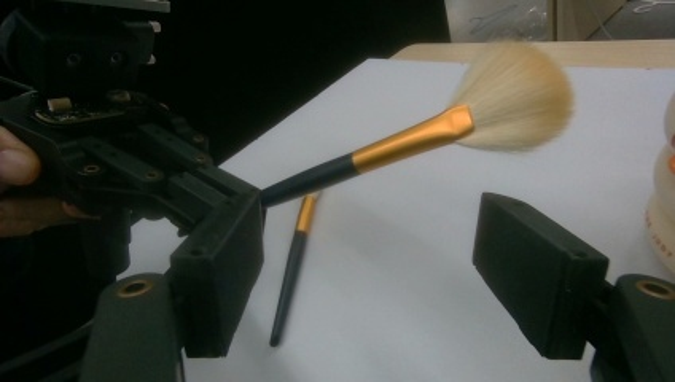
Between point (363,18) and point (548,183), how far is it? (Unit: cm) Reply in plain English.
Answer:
From point (548,183) to point (363,18) it is 96.1 centimetres.
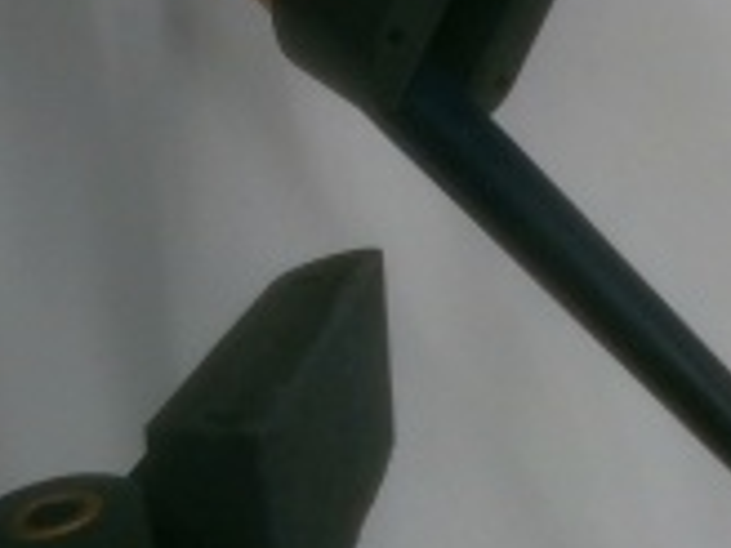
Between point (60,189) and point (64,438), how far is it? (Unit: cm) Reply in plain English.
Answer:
From point (64,438) to point (60,189) it is 4.8 centimetres.
